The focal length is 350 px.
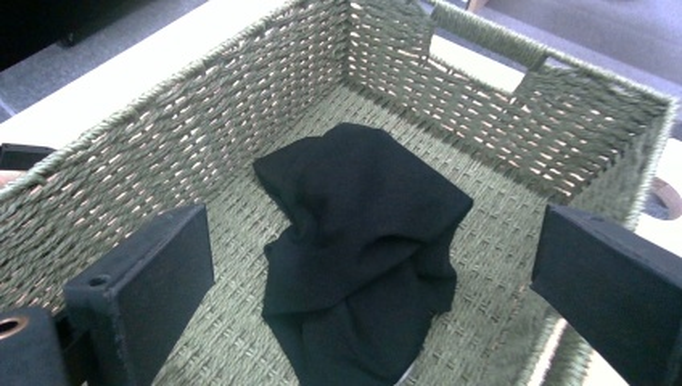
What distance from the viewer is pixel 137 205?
242 millimetres

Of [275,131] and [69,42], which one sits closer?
[275,131]

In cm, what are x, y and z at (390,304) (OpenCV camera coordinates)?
(2.9, 6.6, 20.4)

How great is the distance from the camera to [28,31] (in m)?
1.278

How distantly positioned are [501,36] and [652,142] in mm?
117

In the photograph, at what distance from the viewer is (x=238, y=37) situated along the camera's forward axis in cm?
24.0

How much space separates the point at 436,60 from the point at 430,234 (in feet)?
0.563

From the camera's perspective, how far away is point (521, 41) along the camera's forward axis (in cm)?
24.4

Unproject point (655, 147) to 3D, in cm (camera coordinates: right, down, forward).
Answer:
(17.5, -2.5, 19.3)

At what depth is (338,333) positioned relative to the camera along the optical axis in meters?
0.206

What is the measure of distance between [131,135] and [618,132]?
0.322 metres

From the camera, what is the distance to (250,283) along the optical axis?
0.869 ft

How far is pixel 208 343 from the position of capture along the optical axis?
0.243m

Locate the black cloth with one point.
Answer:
(362, 242)

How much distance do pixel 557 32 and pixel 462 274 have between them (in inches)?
62.69

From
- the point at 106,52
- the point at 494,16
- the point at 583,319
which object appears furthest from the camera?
the point at 494,16

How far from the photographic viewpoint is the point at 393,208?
7.80 inches

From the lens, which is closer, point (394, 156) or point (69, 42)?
point (394, 156)
